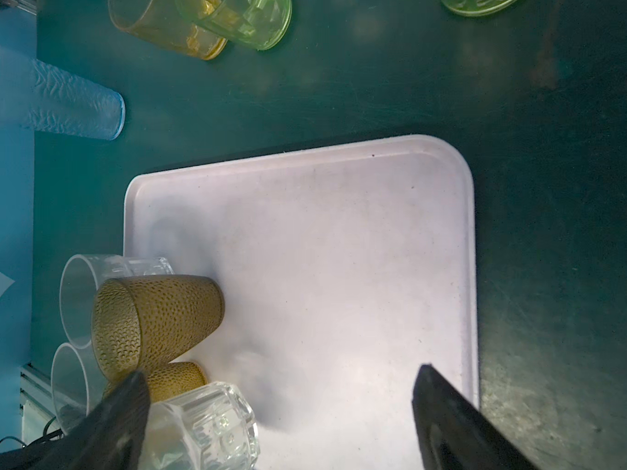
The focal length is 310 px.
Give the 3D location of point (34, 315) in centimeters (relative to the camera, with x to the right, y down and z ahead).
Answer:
(-54.9, 15.0, 55.7)

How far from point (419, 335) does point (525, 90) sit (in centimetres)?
15.2

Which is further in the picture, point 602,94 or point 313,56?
point 313,56

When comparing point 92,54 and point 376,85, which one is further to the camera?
point 92,54

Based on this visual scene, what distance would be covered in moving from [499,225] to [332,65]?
16.1 centimetres

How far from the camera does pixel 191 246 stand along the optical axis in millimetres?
327

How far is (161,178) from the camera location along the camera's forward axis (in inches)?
13.75

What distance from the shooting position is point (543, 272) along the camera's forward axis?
0.192 metres

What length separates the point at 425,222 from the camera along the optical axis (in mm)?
217

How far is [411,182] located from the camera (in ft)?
0.721

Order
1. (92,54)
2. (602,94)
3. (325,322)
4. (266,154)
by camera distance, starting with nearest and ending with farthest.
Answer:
(602,94) < (325,322) < (266,154) < (92,54)

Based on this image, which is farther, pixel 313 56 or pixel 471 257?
pixel 313 56

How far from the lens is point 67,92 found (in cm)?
32.4

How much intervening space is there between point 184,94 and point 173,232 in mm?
150

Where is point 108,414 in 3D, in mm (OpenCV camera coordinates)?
(-49, 40, 71)

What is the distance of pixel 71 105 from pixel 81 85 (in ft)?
0.100

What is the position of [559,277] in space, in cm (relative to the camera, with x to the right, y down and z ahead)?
(13.1, 2.0, 18.9)

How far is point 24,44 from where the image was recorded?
545 mm

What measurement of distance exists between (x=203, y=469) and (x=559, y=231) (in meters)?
0.245

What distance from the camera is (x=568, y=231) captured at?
0.612ft

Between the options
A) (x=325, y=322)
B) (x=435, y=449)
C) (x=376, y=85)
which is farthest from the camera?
(x=325, y=322)

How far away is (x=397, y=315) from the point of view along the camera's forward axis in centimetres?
22.8

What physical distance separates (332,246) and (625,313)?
157mm
